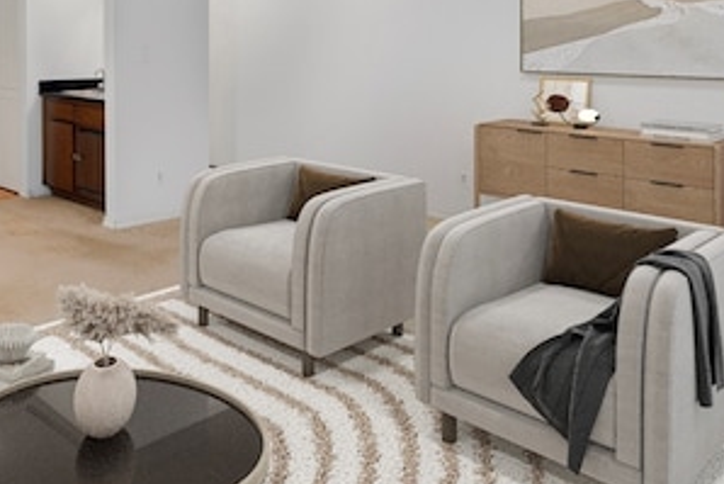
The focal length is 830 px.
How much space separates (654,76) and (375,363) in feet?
9.82

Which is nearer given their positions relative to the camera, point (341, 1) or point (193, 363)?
point (193, 363)

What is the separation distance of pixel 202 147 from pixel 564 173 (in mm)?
2678

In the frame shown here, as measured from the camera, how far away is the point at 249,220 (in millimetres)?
4056

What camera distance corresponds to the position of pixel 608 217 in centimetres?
327

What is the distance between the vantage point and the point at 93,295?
231 centimetres

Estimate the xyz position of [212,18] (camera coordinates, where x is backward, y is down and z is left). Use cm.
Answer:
(-844, -234, 156)

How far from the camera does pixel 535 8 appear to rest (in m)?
5.94

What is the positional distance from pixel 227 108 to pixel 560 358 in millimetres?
6311

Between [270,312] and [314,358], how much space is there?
270 mm

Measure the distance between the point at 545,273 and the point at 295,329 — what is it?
988 millimetres

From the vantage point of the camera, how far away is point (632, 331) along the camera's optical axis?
2514 millimetres

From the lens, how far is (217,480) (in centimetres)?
200

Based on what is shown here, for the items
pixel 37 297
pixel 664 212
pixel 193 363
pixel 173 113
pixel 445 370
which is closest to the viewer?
pixel 445 370

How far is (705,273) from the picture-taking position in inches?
104

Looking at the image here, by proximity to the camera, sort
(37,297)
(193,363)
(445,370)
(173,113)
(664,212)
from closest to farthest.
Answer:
1. (445,370)
2. (193,363)
3. (37,297)
4. (664,212)
5. (173,113)

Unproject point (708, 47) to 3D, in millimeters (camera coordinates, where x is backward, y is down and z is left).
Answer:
(-5311, -1173, -2006)

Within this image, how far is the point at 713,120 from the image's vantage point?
5407mm

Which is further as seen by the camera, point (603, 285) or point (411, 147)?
point (411, 147)

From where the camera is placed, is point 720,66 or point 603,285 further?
point 720,66

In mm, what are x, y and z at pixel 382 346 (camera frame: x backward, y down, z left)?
(-3884, 458, -71)

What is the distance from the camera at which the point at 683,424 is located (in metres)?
2.58

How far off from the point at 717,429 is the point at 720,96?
306 centimetres
